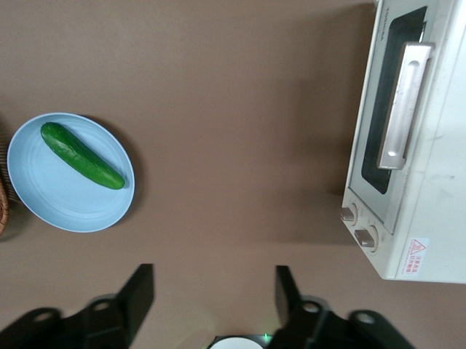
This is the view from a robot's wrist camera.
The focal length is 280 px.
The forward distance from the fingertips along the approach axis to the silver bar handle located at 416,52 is 149mm.
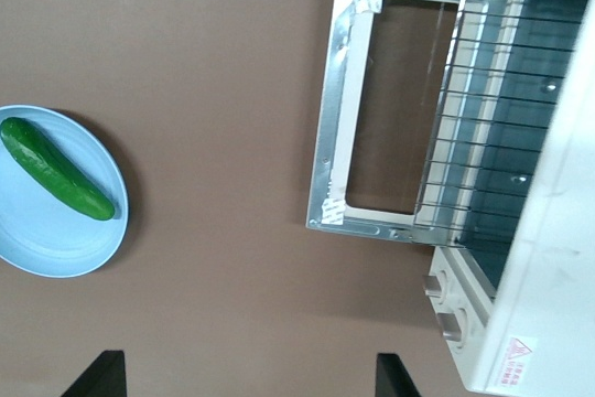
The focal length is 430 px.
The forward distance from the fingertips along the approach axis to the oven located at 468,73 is 295mm.
